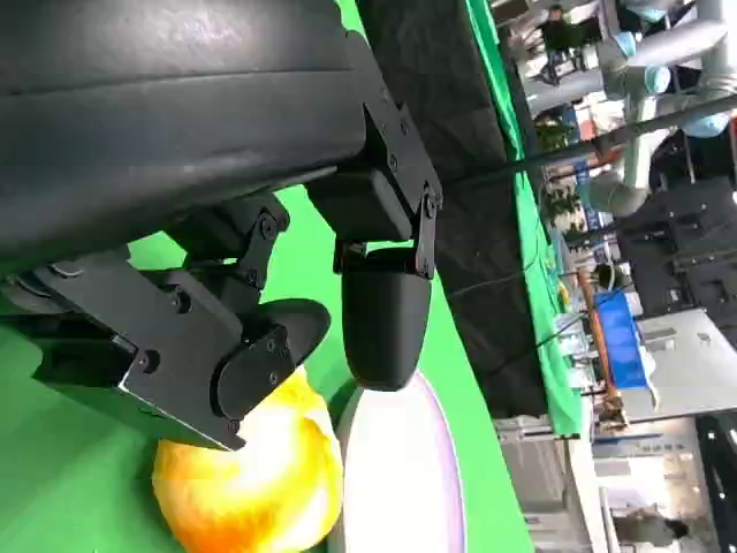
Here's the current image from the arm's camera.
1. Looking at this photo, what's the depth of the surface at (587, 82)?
From the look of it, the surface at (587, 82) is 58.9 inches from the camera.
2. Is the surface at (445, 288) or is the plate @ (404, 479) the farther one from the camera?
In this photo, of the surface at (445, 288) and the plate @ (404, 479), the more distant one is the surface at (445, 288).
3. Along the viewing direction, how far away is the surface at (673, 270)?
The depth of the surface at (673, 270) is 90.8 inches.
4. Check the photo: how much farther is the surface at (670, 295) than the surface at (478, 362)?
From the camera, the surface at (670, 295) is more distant than the surface at (478, 362) by 45.6 inches.
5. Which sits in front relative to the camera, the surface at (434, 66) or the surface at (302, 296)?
Comparing the surface at (434, 66) with the surface at (302, 296), the nearer to the camera is the surface at (302, 296).
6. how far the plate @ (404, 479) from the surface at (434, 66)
A string stretched from the plate @ (404, 479) to the surface at (434, 66) would measure 31.9 inches.
